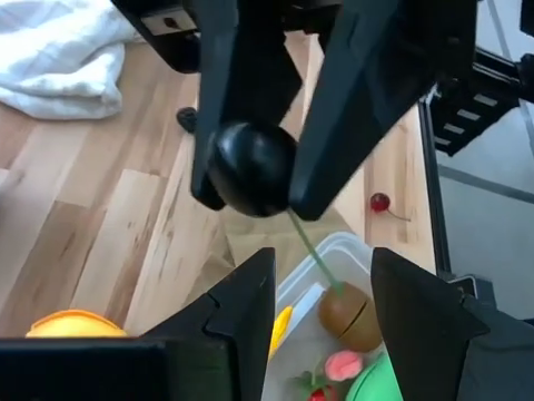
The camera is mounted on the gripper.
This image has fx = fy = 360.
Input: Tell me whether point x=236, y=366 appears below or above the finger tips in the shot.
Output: In the shot, point x=236, y=366 is below the finger tips.
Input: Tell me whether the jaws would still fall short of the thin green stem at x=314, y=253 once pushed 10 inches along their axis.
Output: no
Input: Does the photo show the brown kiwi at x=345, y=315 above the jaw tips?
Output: No.
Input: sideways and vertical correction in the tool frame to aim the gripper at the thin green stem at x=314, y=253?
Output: The gripper should go 0.1 inches to the right and 3.4 inches down.
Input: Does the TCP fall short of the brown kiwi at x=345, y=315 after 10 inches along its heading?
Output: no
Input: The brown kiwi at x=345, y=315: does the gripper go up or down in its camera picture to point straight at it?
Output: That's a move down.
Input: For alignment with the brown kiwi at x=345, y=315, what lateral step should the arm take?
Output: Probably 1.2 inches to the right.
